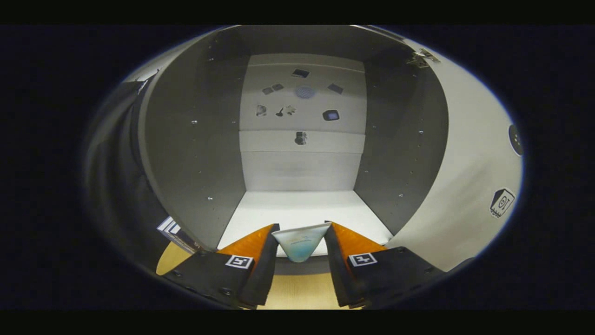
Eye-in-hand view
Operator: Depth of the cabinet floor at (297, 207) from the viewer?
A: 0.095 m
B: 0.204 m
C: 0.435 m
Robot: C
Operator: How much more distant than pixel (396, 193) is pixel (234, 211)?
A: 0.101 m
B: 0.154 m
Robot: A
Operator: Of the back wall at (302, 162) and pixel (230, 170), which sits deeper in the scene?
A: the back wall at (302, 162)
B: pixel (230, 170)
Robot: A
